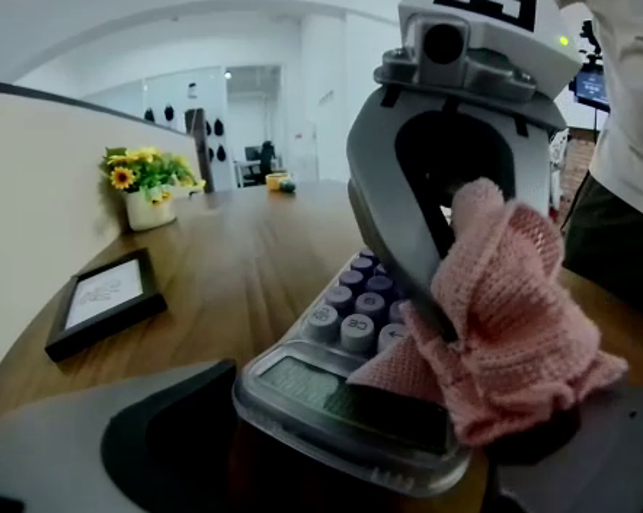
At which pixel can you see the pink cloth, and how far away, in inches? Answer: (512, 321), 1.8in
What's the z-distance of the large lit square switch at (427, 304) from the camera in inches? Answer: not in this picture
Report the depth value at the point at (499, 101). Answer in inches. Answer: about 3.4in
